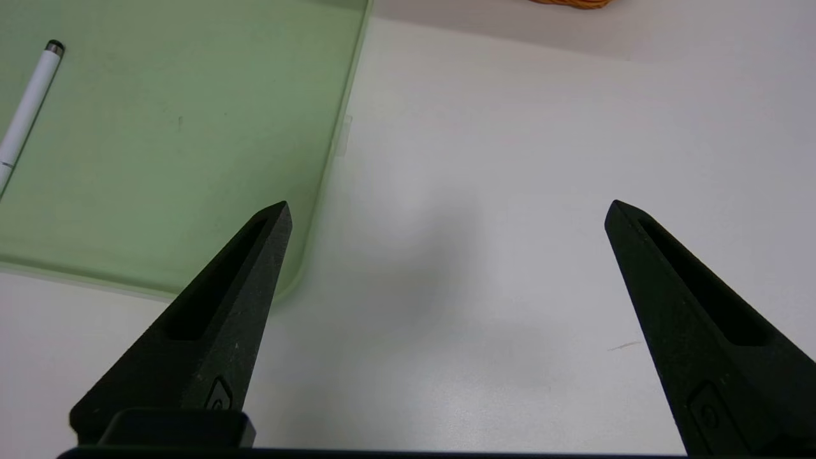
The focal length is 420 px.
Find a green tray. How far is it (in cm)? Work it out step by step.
Location: (185, 132)
Opposite edges: (24, 148), (333, 148)
Span in pixels = 333 - 24 = 309 px
Actual span ≈ 19.8 cm
Distance from the camera = focal length × actual span / span in pixels = 420 × 19.8 / 309 = 26.9 cm
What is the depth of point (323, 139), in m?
0.277
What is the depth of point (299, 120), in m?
0.280
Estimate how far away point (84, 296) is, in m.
0.243
